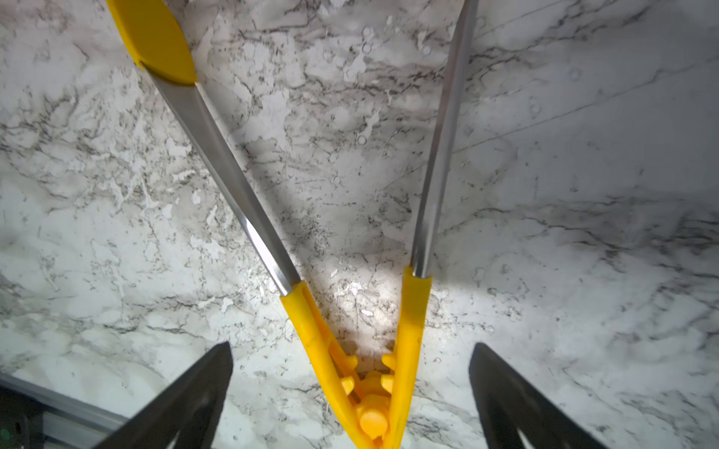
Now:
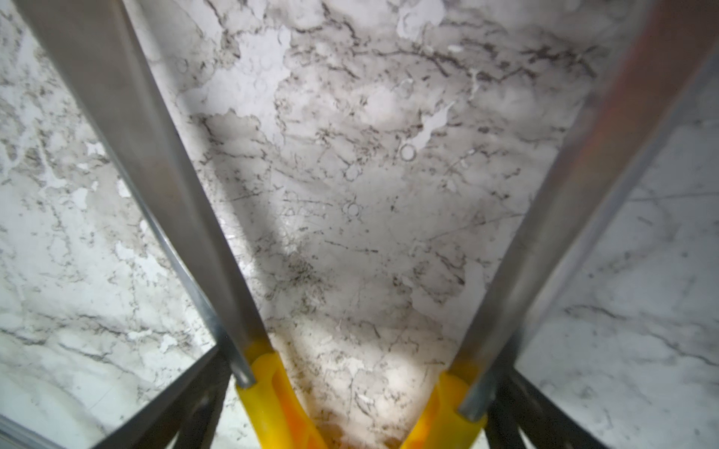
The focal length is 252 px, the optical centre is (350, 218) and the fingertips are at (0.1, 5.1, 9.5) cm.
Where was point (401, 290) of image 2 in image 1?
[374, 225]
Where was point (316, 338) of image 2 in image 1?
[327, 273]
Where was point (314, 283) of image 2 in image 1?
[320, 234]
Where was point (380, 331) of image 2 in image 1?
[367, 258]
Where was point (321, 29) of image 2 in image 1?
[305, 85]
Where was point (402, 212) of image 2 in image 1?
[365, 175]
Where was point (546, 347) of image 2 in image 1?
[470, 242]
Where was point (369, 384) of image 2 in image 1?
[367, 299]
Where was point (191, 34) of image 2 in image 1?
[234, 101]
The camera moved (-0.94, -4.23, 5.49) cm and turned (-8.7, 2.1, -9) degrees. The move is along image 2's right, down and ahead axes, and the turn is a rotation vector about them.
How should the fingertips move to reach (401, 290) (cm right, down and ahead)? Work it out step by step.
In image 1: (374, 225)
Lens distortion: small
Corrected for the turn = (374, 225) rotated by (8.7, -2.1, 9) degrees = (366, 190)
Parallax in y = 190 - 290 = -100 px
Pixels from centre = 190 - 218 = -28 px
Depth = (focal length · move down - pixels from centre · move ahead) / parallax = (252 · (-4.23) - (-28) · 5.49) / (-100) = (-1065.96 - (-153.72)) / (-100) = -912.24 / (-100) = 9.1 cm
Right of the camera = (x - centre x) · depth / focal length = (401 - 350) · 9.1 / 252 = 1.8 cm
Down from the camera = (y - centre y) · depth / focal length = (290 - 218) · 9.1 / 252 = 2.6 cm
From the fingertips = (right, down, depth) - fingertips = (1.8, 2.6, 9.1) - (0.1, 5.1, 9.5) = (1.7, -2.5, -0.4) cm
Between the fingers? no
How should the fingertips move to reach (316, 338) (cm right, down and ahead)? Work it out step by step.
In image 1: (327, 273)
Lens distortion: small
Corrected for the turn = (327, 273) rotated by (8.7, -2.1, 9) degrees = (313, 229)
Parallax in y = 229 - 338 = -109 px
Pixels from centre = 229 - 218 = 11 px
Depth = (focal length · move down - pixels from centre · move ahead) / parallax = (252 · (-4.23) - 11 · 5.49) / (-109) = (-1065.96 - 60.39) / (-109) = -1126.35 / (-109) = 10.3 cm
Right of the camera ≈ -1.4 cm
Down from the camera ≈ 4.6 cm
From the fingertips = (right, down, depth) - fingertips = (-1.4, 4.6, 10.3) - (0.1, 5.1, 9.5) = (-1.5, -0.5, 0.8) cm
Between the fingers? maybe
